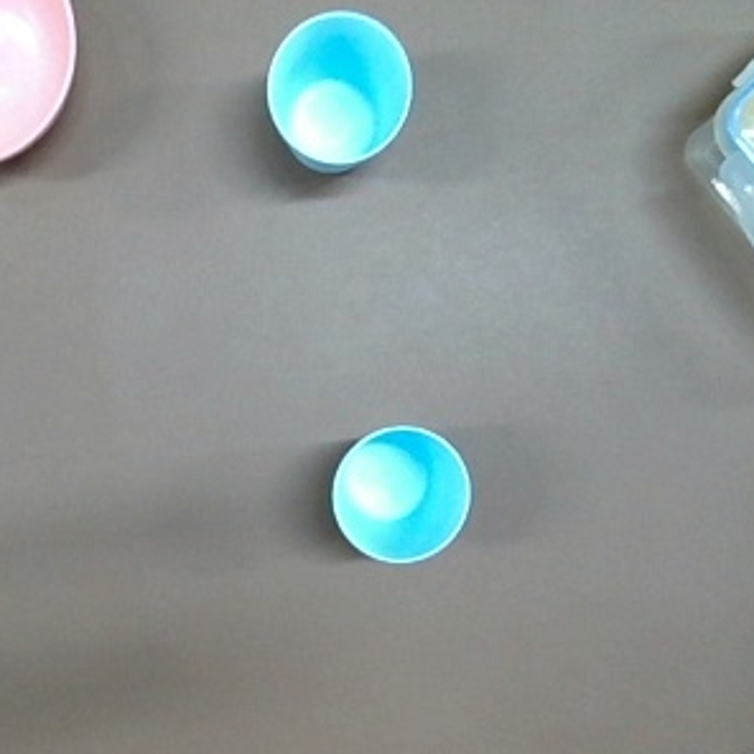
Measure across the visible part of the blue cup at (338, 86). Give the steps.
Real span ~ 8.1 cm
Edge pixels: (303, 24), (375, 151)
Span in pixels = sqrt((375 - 303)**2 + (151 - 24)**2) = 146 px
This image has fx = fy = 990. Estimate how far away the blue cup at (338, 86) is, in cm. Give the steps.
Distance = focal length * real span / span in pixels = 990 * 8.1 / 146 = 54.9 cm
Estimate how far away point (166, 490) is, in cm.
63.1
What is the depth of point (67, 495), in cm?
63.3
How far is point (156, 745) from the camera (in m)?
0.657
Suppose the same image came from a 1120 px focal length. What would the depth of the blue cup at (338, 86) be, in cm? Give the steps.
Distance = focal length * real span / span in pixels = 1120 * 8.1 / 146 = 62.1 cm
